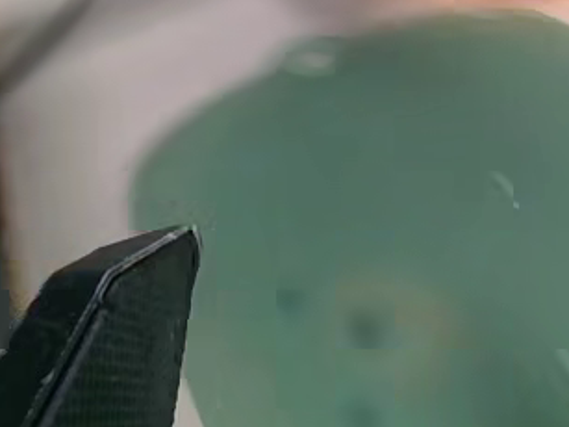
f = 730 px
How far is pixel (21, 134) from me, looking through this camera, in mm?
The camera is 368mm from pixel (21, 134).
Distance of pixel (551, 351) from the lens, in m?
Depth: 0.209m.
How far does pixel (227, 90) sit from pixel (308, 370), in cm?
Somewhere around 16.5cm.
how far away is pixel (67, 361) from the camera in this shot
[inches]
Roughly 2.7in from the viewpoint.
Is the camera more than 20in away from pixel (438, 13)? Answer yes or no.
No
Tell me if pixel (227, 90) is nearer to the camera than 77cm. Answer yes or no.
Yes
